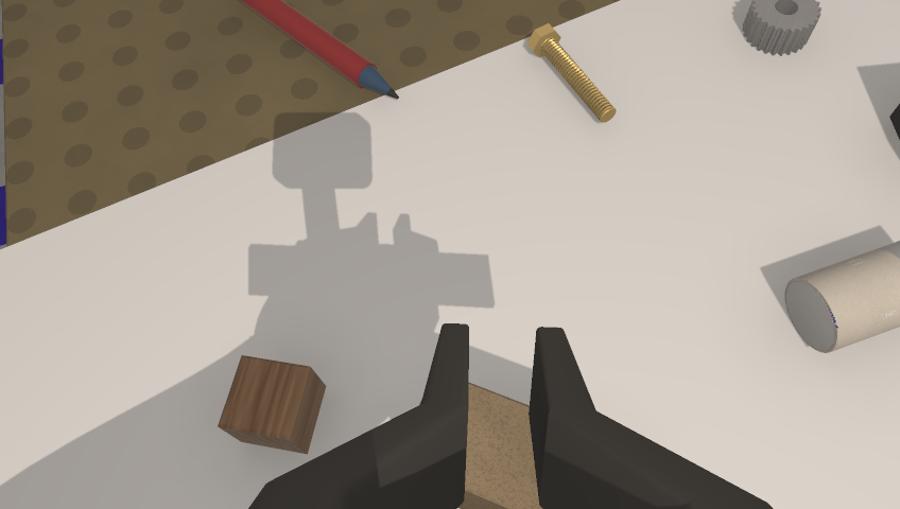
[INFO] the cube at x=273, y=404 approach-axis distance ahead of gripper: 0.131 metres.
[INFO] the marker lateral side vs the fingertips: Left.
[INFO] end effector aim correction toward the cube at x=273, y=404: Left by 0.082 metres, down by 0.107 metres.
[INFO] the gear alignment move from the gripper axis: Right by 0.154 metres, up by 0.018 metres.
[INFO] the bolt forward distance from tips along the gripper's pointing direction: 0.282 metres.
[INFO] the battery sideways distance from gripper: Right by 0.144 metres.
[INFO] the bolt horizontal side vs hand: Right.
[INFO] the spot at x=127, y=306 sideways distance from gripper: Left by 0.168 metres.
